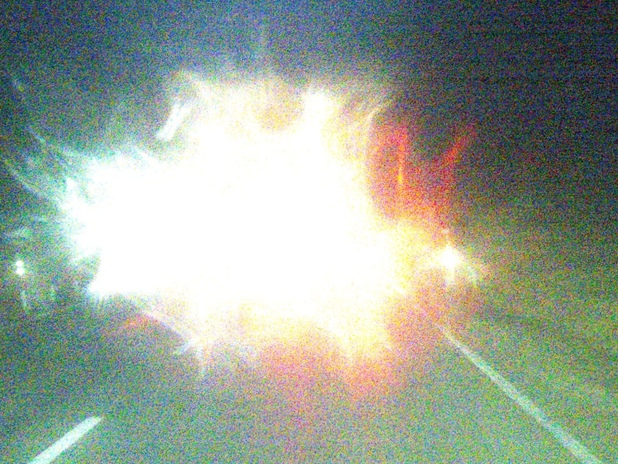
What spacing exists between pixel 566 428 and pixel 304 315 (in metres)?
20.2

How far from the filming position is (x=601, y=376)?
1684 centimetres

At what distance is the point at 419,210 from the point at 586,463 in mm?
22482

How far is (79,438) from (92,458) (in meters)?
0.77

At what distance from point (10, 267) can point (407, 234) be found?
9.14 meters

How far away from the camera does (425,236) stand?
114ft

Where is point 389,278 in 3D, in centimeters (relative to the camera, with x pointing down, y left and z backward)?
(87, -150, -3480)

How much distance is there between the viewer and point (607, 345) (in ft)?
74.4

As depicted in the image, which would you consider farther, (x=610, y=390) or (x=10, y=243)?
(x=10, y=243)

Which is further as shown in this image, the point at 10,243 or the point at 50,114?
the point at 50,114

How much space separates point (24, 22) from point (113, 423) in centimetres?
4729

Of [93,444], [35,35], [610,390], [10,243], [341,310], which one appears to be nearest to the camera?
[93,444]

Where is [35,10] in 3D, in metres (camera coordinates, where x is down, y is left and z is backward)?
(-7.10, 8.82, -60.53)

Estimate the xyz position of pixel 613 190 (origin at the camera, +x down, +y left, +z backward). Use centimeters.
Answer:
(-105, -785, -4789)

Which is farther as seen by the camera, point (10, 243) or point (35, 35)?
point (35, 35)

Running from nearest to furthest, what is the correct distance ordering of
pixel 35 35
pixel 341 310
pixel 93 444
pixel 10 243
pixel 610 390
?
pixel 93 444, pixel 610 390, pixel 341 310, pixel 10 243, pixel 35 35

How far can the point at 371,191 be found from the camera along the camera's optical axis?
3462cm

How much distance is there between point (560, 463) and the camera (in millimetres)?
12520

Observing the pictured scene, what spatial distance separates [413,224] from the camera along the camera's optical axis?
114ft

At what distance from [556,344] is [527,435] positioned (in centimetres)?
795

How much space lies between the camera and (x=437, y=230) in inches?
1371

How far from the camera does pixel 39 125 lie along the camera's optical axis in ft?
200

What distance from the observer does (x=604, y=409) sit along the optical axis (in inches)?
575
